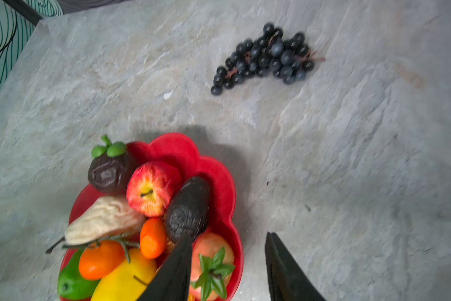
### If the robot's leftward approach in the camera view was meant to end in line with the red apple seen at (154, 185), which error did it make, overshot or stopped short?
Stopped short.

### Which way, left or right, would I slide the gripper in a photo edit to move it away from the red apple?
Right.

